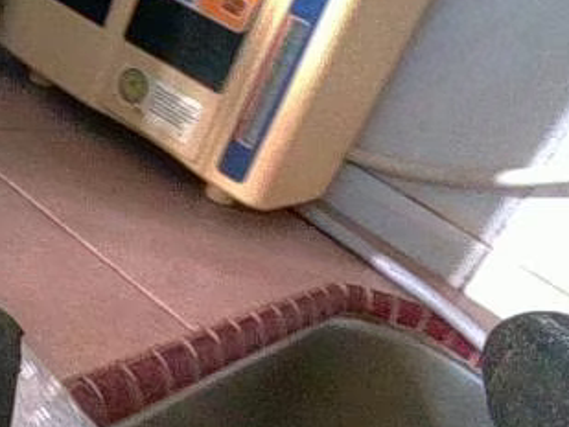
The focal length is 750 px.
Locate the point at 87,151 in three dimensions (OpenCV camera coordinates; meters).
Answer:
(-0.112, -0.036, 0.415)

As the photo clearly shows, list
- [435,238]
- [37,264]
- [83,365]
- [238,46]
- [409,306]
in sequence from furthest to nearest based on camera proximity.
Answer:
1. [435,238]
2. [409,306]
3. [238,46]
4. [37,264]
5. [83,365]

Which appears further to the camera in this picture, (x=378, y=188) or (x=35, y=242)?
(x=378, y=188)

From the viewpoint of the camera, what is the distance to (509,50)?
49.6 centimetres

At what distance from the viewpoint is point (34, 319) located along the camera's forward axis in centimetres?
25.2

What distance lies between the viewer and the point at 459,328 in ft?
1.45

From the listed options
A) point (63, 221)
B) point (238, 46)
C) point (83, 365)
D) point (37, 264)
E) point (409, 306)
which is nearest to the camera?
point (83, 365)

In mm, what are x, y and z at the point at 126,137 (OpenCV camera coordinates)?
(-101, -49, 466)

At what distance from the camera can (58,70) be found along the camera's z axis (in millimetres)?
429

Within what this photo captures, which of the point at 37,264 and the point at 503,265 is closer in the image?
the point at 37,264

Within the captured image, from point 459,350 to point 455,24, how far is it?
213mm

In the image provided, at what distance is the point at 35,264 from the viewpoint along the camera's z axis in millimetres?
285

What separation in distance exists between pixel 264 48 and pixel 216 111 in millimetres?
40

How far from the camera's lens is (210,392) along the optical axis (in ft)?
0.97

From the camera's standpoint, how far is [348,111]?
42.2 cm

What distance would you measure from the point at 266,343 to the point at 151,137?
0.464 ft

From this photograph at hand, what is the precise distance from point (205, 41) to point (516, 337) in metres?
0.32

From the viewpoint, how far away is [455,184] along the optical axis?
51.0 centimetres

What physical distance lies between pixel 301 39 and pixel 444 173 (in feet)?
0.58

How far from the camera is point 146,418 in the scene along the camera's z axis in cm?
25.1

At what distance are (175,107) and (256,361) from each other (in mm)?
151

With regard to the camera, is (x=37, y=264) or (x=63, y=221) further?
(x=63, y=221)

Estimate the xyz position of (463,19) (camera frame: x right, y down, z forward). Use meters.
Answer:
(0.112, -0.123, 0.505)
